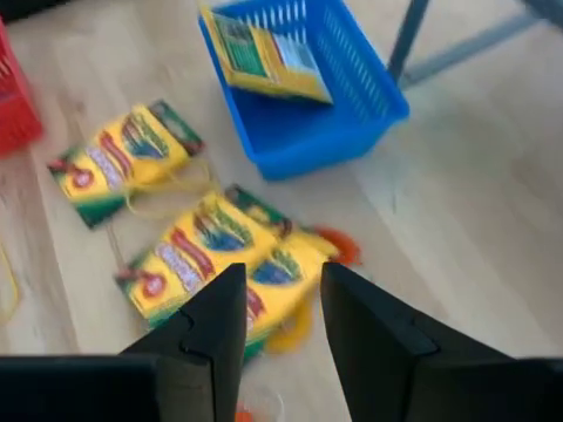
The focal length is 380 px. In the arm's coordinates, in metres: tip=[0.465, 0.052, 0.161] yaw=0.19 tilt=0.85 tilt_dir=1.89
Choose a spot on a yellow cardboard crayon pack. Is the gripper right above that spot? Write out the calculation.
Yellow cardboard crayon pack: at (146, 144)
Where the gripper would land: (298, 351)
Gap right in the image ≈ -0.115 m
Gap up in the image ≈ 0.162 m
Image right, in the arm's axes = (cos(yaw), sin(yaw)) = (cos(0.19), sin(0.19)) = (0.982, 0.189)
Image up, in the arm's axes = (-sin(yaw), cos(yaw)) = (-0.189, 0.982)
Move = gap right * image right + gap up * image up = -0.115 * (0.982, 0.189) + 0.162 * (-0.189, 0.982) = (-0.144, 0.137) m
Target = tip + move = (0.465, 0.052) + (-0.144, 0.137) = (0.321, 0.189) m
Distance to move = sqrt((-0.144)^2 + 0.137^2) = 0.199 m
Lined up (within 0.02 m)? 0.199 >= 0.02, so no
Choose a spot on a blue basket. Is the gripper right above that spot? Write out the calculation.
Blue basket: at (271, 122)
Where the gripper would land: (298, 351)
Gap right in the image ≈ -0.011 m
Gap up in the image ≈ 0.185 m
Image right, in the arm's axes = (cos(yaw), sin(yaw)) = (cos(0.19), sin(0.19)) = (0.982, 0.189)
Image up, in the arm's axes = (-sin(yaw), cos(yaw)) = (-0.189, 0.982)
Move = gap right * image right + gap up * image up = -0.011 * (0.982, 0.189) + 0.185 * (-0.189, 0.982) = (-0.046, 0.180) m
Target = tip + move = (0.465, 0.052) + (-0.046, 0.180) = (0.419, 0.232) m
Distance to move = sqrt((-0.046)^2 + 0.180^2) = 0.186 m
Lined up (within 0.02 m)? 0.186 >= 0.02, so no
